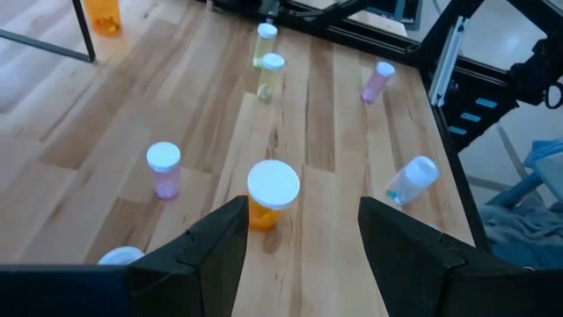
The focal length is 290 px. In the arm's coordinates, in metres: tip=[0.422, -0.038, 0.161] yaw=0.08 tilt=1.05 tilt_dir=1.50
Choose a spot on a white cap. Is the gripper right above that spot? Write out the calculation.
White cap: pixel (272, 192)
Spot straight below the gripper: (245, 307)
Error right in the picture ≈ 0.007 m
Error up in the picture ≈ 0.075 m
Picture right, in the arm's axes = (cos(yaw), sin(yaw)) = (cos(0.08), sin(0.08)) = (0.997, 0.080)
Picture up, in the arm's axes = (-sin(yaw), cos(yaw)) = (-0.080, 0.997)
Move = error right · picture right + error up · picture up = 0.007 · (0.997, 0.080) + 0.075 · (-0.080, 0.997) = (0.001, 0.075) m
Goal = tip + move = (0.422, -0.038) + (0.001, 0.075) = (0.423, 0.037) m
Distance to move = √(0.001² + 0.075²) = 0.075 m
Lined up (within 0.02 m)? 0.075 ≥ 0.02, so no
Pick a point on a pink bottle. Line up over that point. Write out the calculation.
Pink bottle: pixel (164, 168)
Spot straight below the gripper: (245, 307)
Error right in the picture ≈ -0.081 m
Error up in the picture ≈ 0.087 m
Picture right, in the arm's axes = (cos(yaw), sin(yaw)) = (cos(0.08), sin(0.08)) = (0.997, 0.080)
Picture up, in the arm's axes = (-sin(yaw), cos(yaw)) = (-0.080, 0.997)
Move = error right · picture right + error up · picture up = -0.081 · (0.997, 0.080) + 0.087 · (-0.080, 0.997) = (-0.088, 0.080) m
Goal = tip + move = (0.422, -0.038) + (-0.088, 0.080) = (0.334, 0.042) m
Distance to move = √((-0.088)² + 0.080²) = 0.119 m
Already lined up (within 0.02 m)? 0.119 ≥ 0.02, so no
